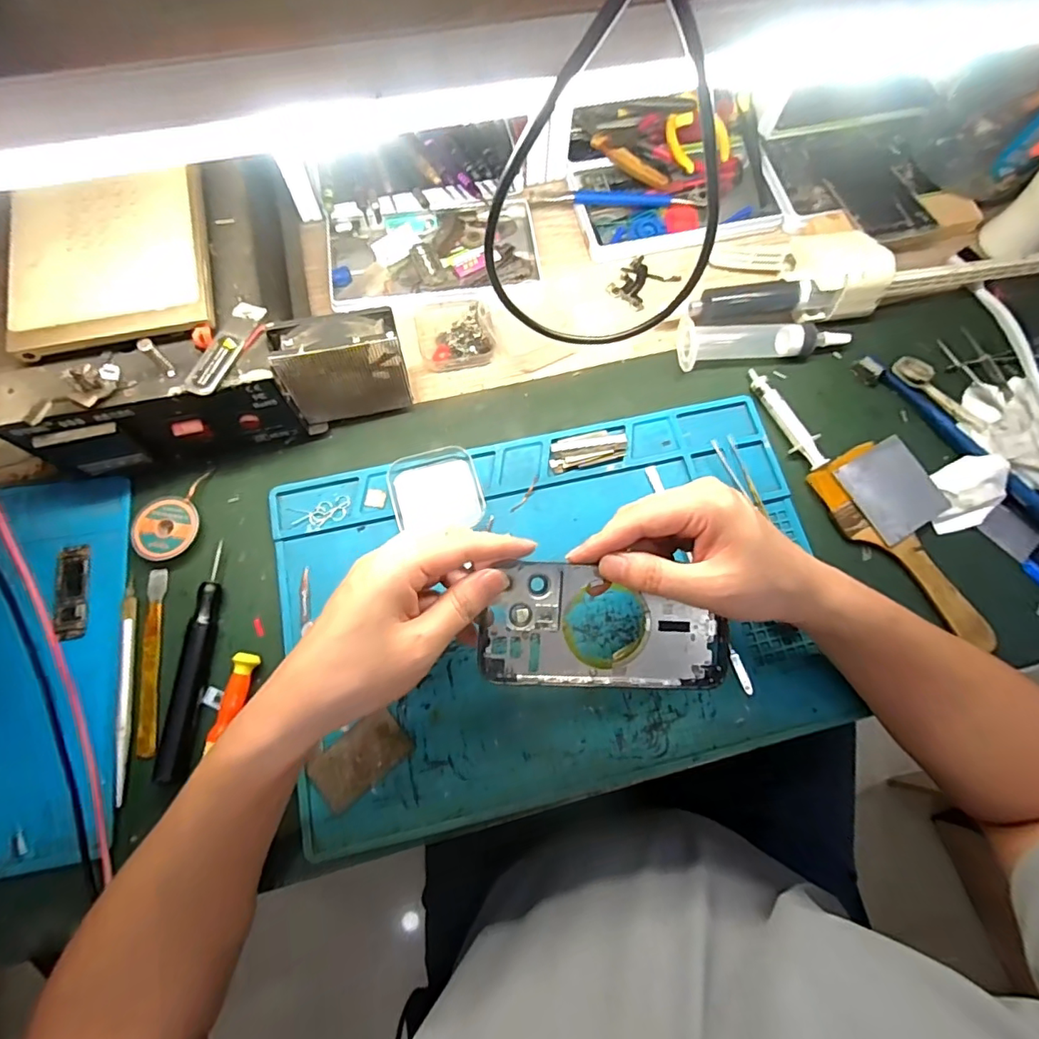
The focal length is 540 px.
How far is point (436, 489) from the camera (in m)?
0.384
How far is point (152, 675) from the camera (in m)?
0.357
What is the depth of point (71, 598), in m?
0.365
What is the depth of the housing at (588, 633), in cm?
31.9
